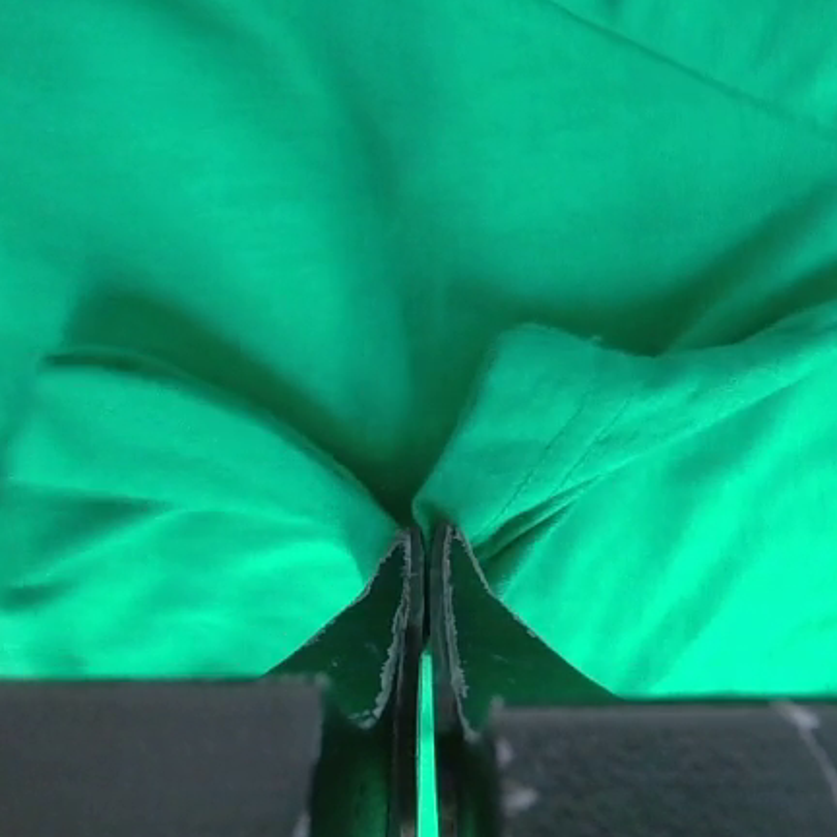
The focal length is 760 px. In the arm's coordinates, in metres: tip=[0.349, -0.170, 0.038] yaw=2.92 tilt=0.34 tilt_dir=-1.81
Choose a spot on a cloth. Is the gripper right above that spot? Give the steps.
Cloth: at (208, 283)
Going straight down, the gripper lands at: (428, 504)
Error right in the picture ≈ -0.041 m
Error up in the picture ≈ 0.047 m
Picture right, in the arm's axes = (cos(yaw), sin(yaw)) = (cos(2.92), sin(2.92)) = (-0.976, 0.220)
Picture up, in the arm's axes = (-sin(yaw), cos(yaw)) = (-0.220, -0.976)
Move = error right × picture right + error up × picture up = -0.041 × (-0.976, 0.220) + 0.047 × (-0.220, -0.976) = (0.030, -0.055) m
New position = tip + move = (0.349, -0.170) + (0.030, -0.055) = (0.379, -0.225) m
Distance to move = √(0.030² + (-0.055)²) = 0.063 m
Lined up (within 0.02 m)? 0.063 ≥ 0.02, so no
